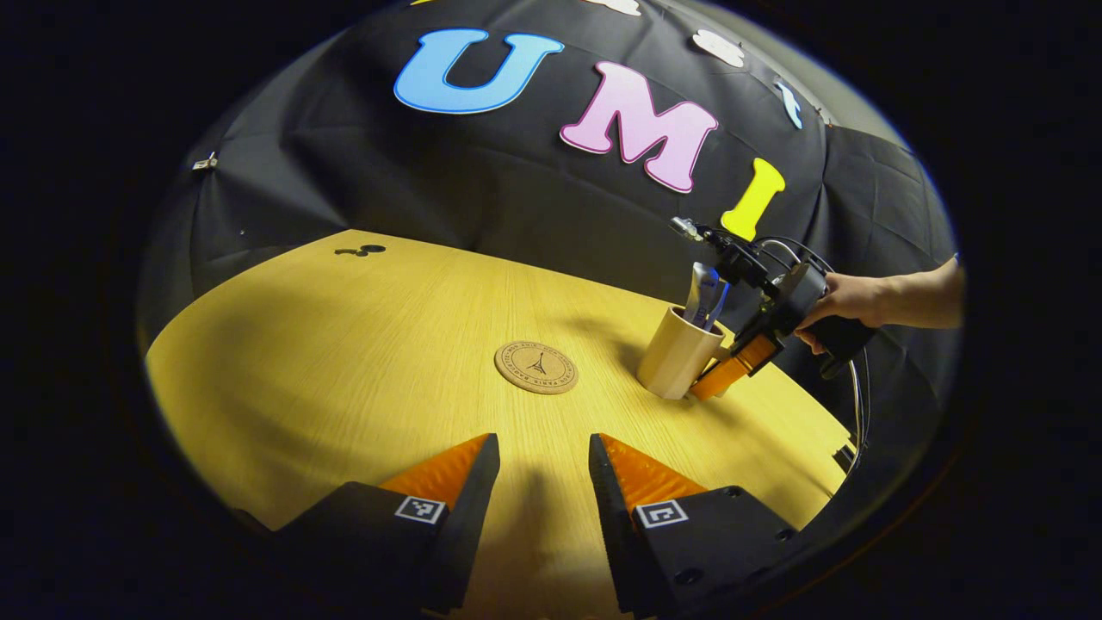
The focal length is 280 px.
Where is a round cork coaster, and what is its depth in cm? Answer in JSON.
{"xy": [535, 368], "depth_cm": 28.8}
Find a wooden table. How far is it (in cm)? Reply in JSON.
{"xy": [344, 345], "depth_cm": 20.4}
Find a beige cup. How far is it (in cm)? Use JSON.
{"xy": [680, 352], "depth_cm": 29.2}
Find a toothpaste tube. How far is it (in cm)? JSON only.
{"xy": [700, 292], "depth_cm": 28.8}
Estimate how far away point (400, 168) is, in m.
0.44
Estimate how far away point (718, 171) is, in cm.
52.2
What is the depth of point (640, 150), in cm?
47.9
